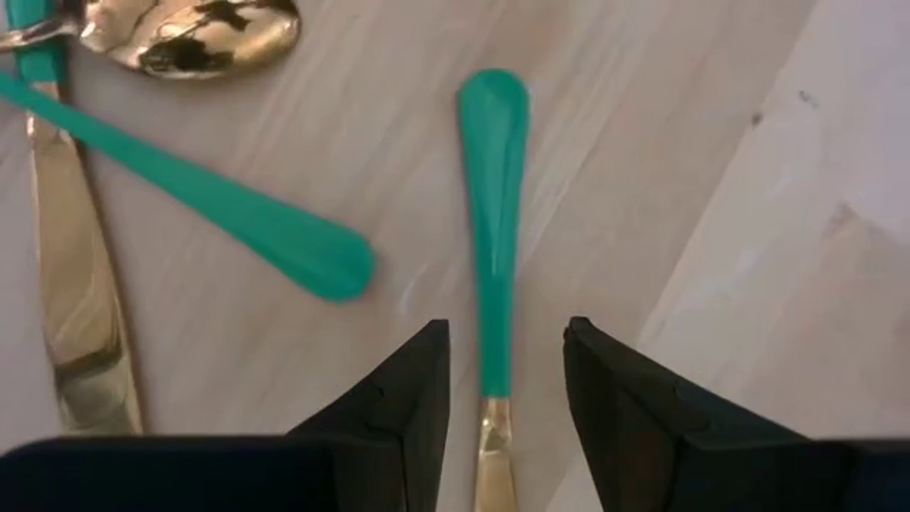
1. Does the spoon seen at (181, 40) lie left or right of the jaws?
left
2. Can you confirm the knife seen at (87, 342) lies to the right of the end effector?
no
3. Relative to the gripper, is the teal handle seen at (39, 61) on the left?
yes
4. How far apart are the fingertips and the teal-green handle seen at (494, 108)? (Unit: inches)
2.7 in
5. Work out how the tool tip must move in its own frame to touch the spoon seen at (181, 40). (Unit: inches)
3.3 in left / 2.7 in up / 1.4 in forward
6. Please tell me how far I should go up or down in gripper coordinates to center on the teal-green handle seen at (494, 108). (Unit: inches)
2.0 in up
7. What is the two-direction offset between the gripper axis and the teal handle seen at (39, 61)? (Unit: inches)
4.5 in left / 2.4 in up
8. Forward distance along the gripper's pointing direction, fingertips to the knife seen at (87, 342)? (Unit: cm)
0.7 cm
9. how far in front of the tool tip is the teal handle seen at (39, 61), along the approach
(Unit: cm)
2.8 cm
